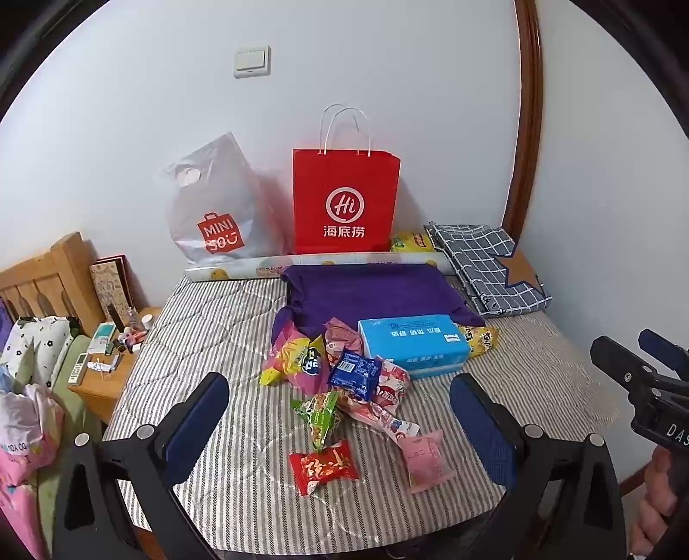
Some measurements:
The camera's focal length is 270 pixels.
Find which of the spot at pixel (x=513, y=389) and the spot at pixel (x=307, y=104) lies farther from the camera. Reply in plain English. The spot at pixel (x=307, y=104) is more distant.
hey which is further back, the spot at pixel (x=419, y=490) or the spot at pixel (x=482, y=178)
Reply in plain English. The spot at pixel (x=482, y=178), it's more distant.
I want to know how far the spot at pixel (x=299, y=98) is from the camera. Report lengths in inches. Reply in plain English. About 19.5 inches from the camera.
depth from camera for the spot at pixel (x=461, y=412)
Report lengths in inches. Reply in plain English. 3.6 inches or so.
